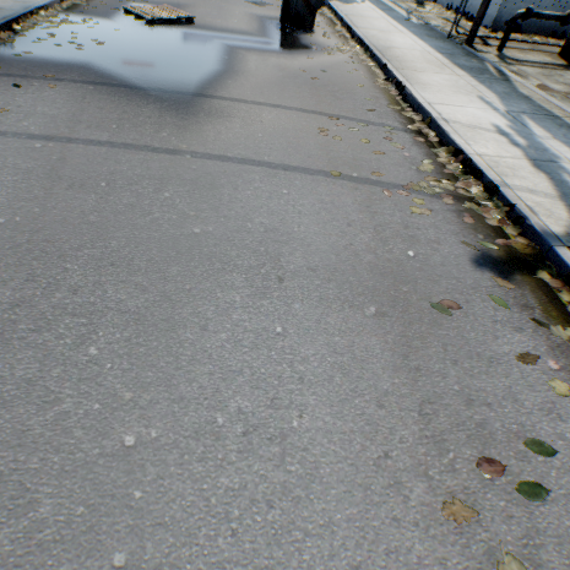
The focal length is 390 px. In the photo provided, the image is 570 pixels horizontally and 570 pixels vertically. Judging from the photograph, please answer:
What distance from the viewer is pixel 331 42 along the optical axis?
9680 millimetres

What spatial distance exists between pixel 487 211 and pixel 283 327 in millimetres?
3038

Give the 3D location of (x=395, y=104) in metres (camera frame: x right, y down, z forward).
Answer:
(1.91, -3.19, 6.85)

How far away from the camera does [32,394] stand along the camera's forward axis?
2251mm

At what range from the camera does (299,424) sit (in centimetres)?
244

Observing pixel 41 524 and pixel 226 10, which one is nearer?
pixel 41 524

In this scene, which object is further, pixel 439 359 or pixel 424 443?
pixel 439 359

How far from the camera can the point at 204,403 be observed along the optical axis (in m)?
2.41

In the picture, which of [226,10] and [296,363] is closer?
[296,363]

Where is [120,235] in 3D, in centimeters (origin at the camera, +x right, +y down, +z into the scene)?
(-146, -44, 333)

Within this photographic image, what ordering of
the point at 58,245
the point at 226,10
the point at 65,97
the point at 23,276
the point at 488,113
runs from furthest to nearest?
the point at 226,10, the point at 488,113, the point at 65,97, the point at 58,245, the point at 23,276

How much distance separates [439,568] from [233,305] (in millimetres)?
1884

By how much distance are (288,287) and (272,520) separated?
5.40ft

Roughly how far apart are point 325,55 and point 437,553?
925 cm

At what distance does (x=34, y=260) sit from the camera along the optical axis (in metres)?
2.96

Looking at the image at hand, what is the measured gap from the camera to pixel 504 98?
287 inches

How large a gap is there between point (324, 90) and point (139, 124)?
360 cm

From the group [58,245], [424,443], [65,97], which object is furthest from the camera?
[65,97]

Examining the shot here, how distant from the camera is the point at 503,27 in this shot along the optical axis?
12326 mm

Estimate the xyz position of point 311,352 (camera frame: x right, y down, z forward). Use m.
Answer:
(0.17, 0.46, 2.82)

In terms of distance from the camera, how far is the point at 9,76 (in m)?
5.40

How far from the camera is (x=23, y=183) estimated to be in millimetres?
3632

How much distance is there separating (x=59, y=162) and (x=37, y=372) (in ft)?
8.73
